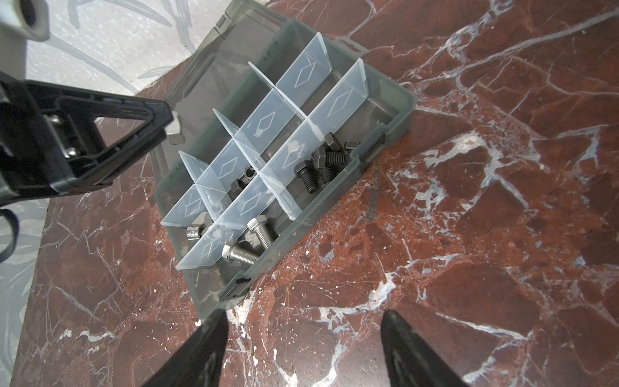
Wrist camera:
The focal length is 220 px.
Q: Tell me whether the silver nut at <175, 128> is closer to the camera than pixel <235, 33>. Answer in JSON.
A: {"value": true}
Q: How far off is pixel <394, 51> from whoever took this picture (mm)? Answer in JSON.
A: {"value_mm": 257}
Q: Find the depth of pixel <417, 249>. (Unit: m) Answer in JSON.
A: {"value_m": 0.206}
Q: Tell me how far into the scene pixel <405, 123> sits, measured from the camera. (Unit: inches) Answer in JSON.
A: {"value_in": 8.0}
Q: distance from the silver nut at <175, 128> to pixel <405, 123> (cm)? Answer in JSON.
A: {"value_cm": 20.7}
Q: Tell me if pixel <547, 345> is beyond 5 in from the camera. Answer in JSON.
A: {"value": true}
